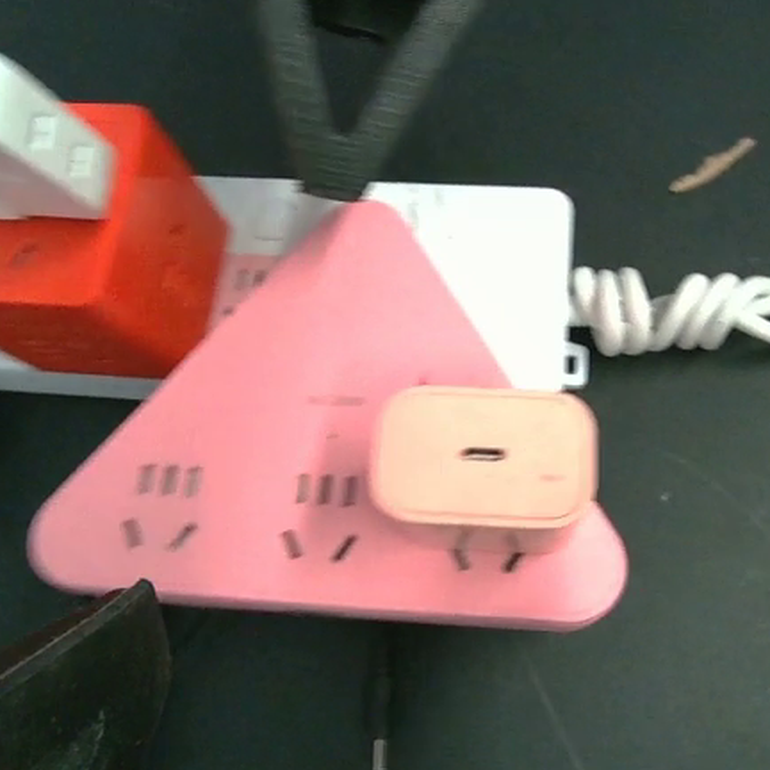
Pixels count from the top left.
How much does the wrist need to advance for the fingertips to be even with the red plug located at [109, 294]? 3.5 in
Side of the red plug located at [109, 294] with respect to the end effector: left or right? left
